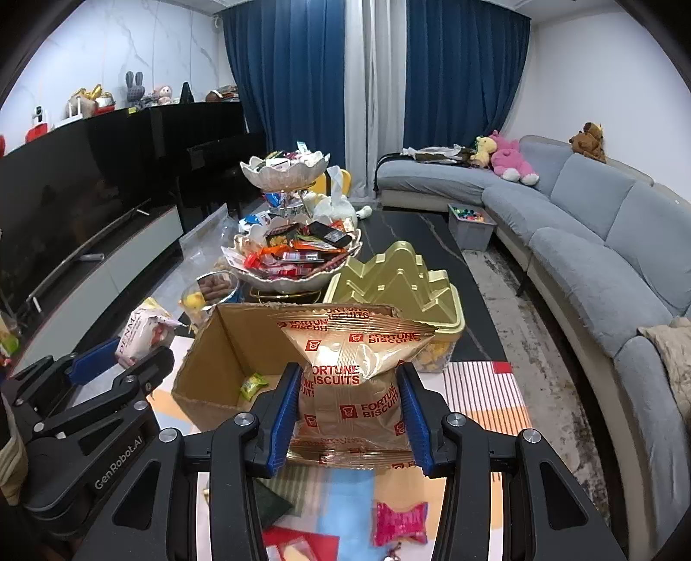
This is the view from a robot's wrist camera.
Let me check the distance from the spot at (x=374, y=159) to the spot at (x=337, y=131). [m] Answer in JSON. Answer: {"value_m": 0.45}
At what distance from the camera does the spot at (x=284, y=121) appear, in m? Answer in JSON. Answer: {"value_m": 2.06}
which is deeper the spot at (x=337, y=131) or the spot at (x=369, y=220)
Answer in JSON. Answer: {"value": "spot at (x=337, y=131)"}
